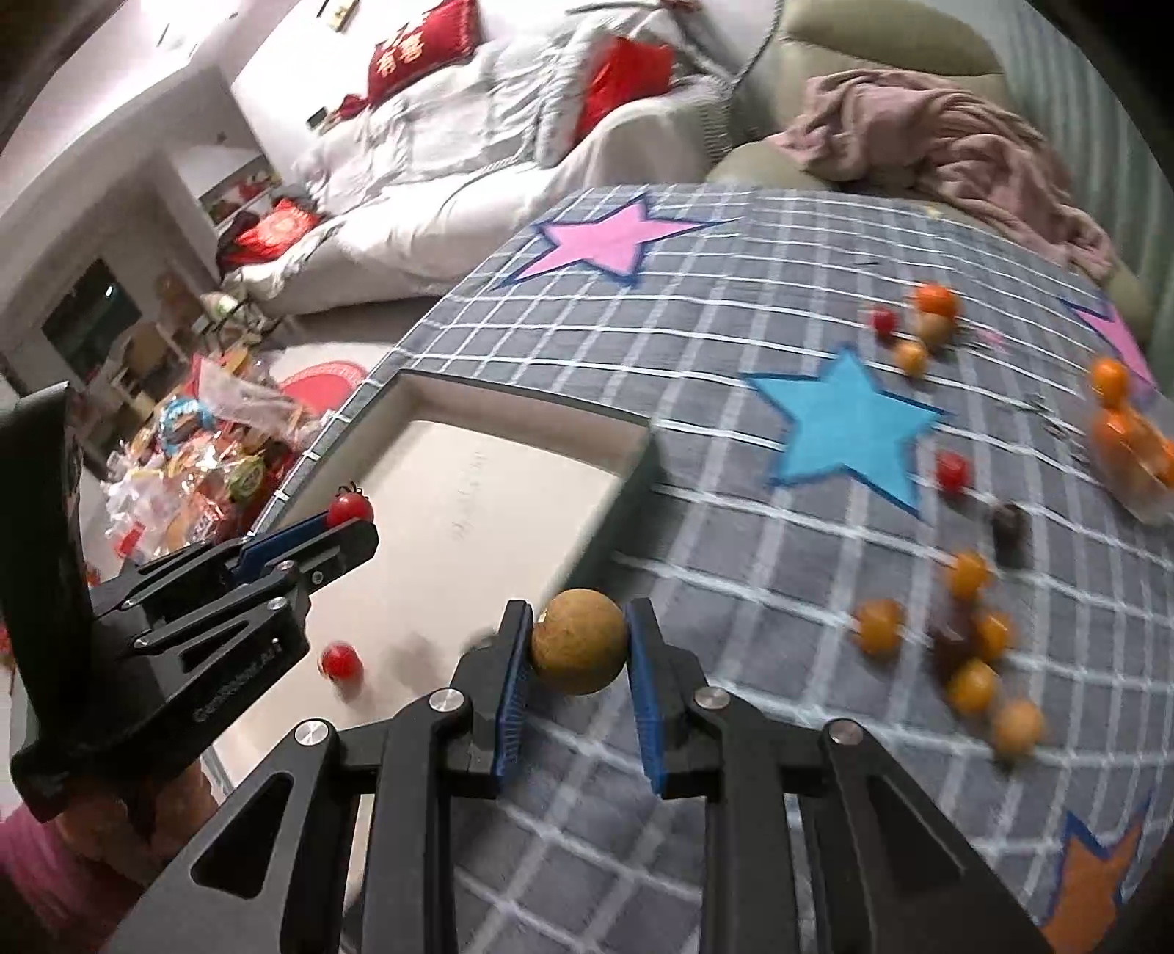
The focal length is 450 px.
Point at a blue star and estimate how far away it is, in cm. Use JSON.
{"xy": [858, 428], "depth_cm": 21.2}
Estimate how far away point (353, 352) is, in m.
1.700
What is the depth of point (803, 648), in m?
0.163
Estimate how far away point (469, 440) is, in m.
0.285
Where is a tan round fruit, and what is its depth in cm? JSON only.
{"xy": [580, 630], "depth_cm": 10.1}
